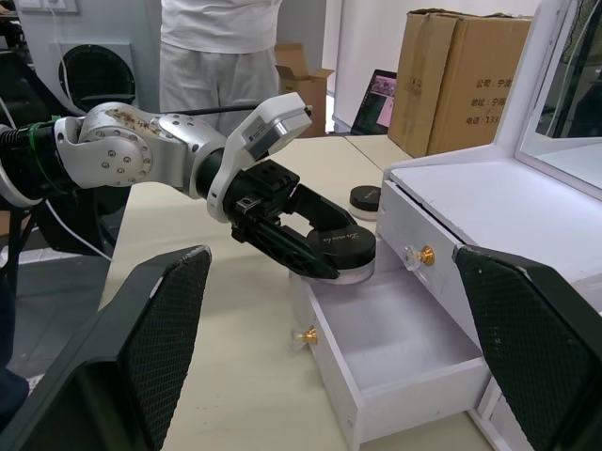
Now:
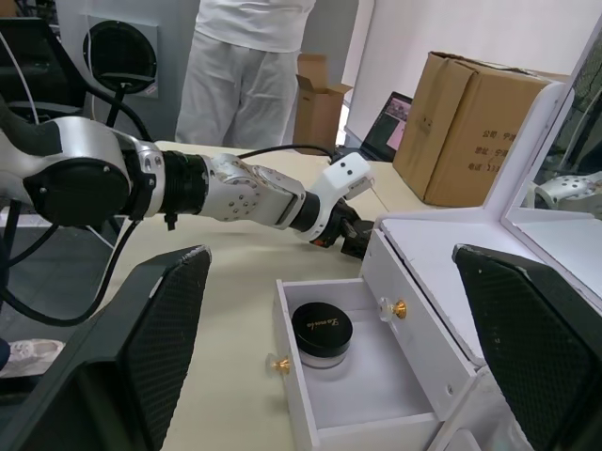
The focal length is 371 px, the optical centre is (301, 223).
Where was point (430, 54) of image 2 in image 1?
[409, 14]
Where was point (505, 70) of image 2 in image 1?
[489, 17]
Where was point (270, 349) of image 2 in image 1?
[292, 325]
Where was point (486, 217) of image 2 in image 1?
[499, 154]
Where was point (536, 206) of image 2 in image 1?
[551, 131]
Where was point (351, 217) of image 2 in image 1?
moved
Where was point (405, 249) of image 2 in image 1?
[422, 193]
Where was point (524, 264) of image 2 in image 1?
on the gripper
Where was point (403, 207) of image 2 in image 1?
hidden
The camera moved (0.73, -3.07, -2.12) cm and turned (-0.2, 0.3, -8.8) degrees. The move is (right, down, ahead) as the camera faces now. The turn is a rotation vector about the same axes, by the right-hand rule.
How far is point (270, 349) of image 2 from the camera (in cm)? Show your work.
Same point in image 1: (292, 325)
Lens distortion: small
Without the rotation = (292, 325) rotated by (0.2, -0.3, 8.8) degrees = (275, 321)
Shift in y = 321 - 349 = -28 px
Pixels from centre = 321 - 223 = 98 px
Depth = (focal length * move down - pixels from centre * move ahead) / shift = (371 * (-3.07) - 98 * (-2.12)) / (-28) = (-1138.97 - (-207.76)) / (-28) = -931.21 / (-28) = 33.3 cm
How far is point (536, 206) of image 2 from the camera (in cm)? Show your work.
Same point in image 1: (551, 131)
Lens distortion: small
Without the rotation = (551, 131) rotated by (0.2, -0.3, 8.8) degrees = (560, 169)
Shift in y = 169 - 206 = -37 px
Pixels from centre = 169 - 223 = -54 px
Depth = (focal length * move down - pixels from centre * move ahead) / shift = (371 * (-3.07) - (-54) * (-2.12)) / (-37) = (-1138.97 - 114.48) / (-37) = -1253.45 / (-37) = 33.9 cm
